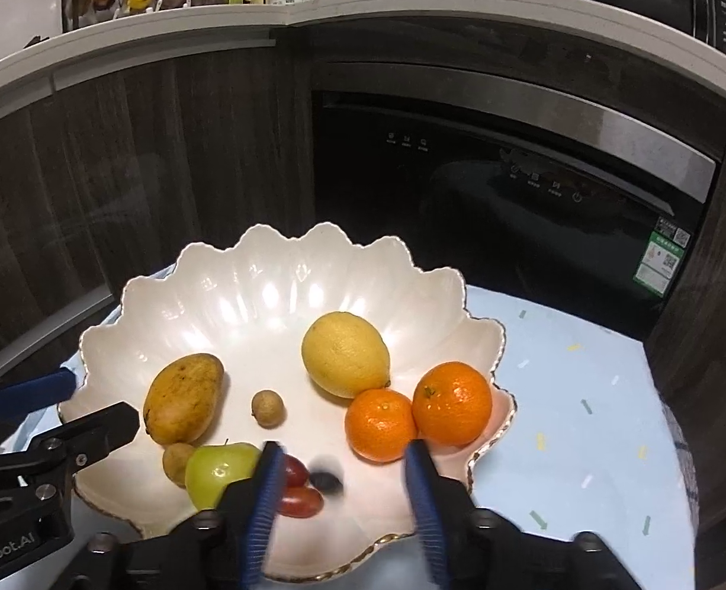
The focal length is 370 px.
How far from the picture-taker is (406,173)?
50.9cm

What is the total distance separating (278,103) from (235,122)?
0.293ft

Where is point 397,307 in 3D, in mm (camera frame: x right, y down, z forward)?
(27, 9, 287)

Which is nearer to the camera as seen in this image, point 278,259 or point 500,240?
point 278,259

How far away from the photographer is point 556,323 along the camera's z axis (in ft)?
1.079

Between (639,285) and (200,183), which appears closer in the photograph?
(639,285)

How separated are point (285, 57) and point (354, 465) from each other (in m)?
0.619

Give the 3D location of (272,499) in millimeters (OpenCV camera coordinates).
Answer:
(-25, 56, 87)

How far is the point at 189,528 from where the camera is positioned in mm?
61

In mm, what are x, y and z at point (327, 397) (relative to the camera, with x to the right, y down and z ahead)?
(-24, 71, 247)

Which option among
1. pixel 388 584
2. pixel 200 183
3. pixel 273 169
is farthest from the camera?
pixel 273 169

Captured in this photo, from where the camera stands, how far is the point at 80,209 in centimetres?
38.2

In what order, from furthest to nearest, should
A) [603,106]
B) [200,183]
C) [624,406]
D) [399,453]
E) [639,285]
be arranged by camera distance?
1. [200,183]
2. [639,285]
3. [603,106]
4. [624,406]
5. [399,453]

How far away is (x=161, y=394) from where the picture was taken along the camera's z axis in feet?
0.642

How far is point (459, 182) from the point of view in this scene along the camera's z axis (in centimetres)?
45.8

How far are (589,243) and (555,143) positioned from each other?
121 millimetres

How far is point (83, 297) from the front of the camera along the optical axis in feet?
1.415

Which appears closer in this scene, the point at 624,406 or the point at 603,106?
the point at 624,406

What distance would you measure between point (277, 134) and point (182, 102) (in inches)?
7.46

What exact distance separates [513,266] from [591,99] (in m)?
0.245

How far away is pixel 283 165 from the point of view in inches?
24.90

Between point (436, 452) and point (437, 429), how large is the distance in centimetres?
2.0

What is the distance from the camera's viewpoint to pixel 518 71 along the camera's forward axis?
1.089ft
